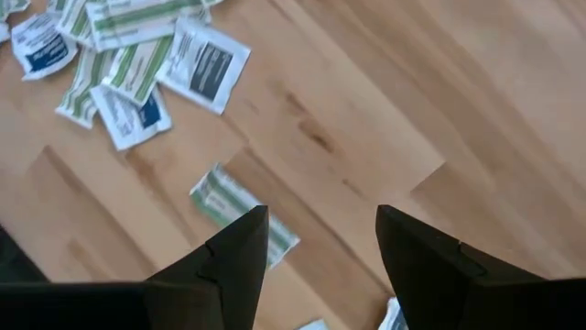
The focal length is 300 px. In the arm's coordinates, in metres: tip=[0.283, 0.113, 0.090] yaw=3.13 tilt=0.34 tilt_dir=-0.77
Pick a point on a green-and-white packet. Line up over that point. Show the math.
Green-and-white packet: at (78, 109)
Going straight down, the gripper lands at: (348, 174)
Gap right in the image: about -0.211 m
Gap up in the image: about 0.047 m
Image right, in the arm's axes = (cos(yaw), sin(yaw)) = (cos(3.13), sin(3.13)) = (-1.000, 0.012)
Image up, in the arm's axes = (-sin(yaw), cos(yaw)) = (-0.012, -1.000)
Move = gap right * image right + gap up * image up = -0.211 * (-1.000, 0.012) + 0.047 * (-0.012, -1.000) = (0.210, -0.050) m
New position = tip + move = (0.283, 0.113) + (0.210, -0.050) = (0.493, 0.063) m
Length of the move = sqrt(0.210^2 + (-0.050)^2) = 0.216 m
Lined up before moving (within 0.02 m)? 0.216 >= 0.02, so no
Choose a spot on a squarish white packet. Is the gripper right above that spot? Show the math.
Squarish white packet: at (133, 122)
Going straight down, the gripper lands at: (348, 174)
Gap right in the image: about -0.163 m
Gap up in the image: about 0.036 m
Image right, in the arm's axes = (cos(yaw), sin(yaw)) = (cos(3.13), sin(3.13)) = (-1.000, 0.012)
Image up, in the arm's axes = (-sin(yaw), cos(yaw)) = (-0.012, -1.000)
Move = gap right * image right + gap up * image up = -0.163 * (-1.000, 0.012) + 0.036 * (-0.012, -1.000) = (0.163, -0.038) m
New position = tip + move = (0.283, 0.113) + (0.163, -0.038) = (0.446, 0.075) m
Length of the move = sqrt(0.163^2 + (-0.038)^2) = 0.167 m
Lined up (within 0.02 m)? 0.167 >= 0.02, so no
